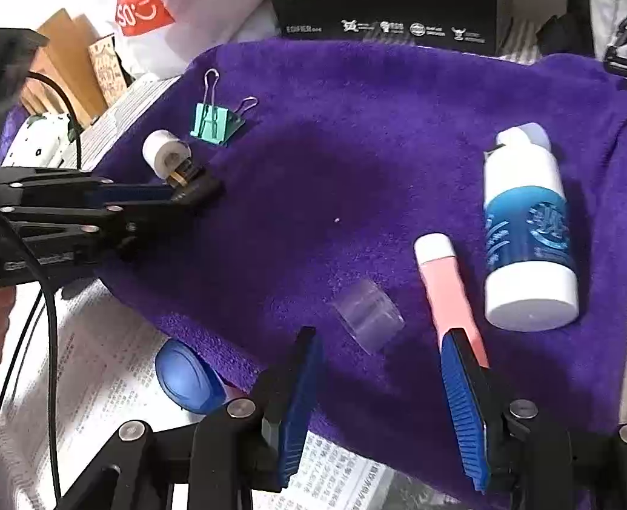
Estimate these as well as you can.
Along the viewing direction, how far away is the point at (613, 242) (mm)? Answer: 110 mm
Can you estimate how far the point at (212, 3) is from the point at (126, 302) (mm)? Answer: 276 mm
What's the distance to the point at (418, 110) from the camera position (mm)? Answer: 213 mm
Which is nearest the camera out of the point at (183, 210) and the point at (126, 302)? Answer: the point at (126, 302)
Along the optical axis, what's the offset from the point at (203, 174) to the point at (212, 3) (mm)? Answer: 43 mm
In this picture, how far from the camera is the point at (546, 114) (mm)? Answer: 167 mm
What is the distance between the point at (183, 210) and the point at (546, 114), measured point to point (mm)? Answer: 215 mm
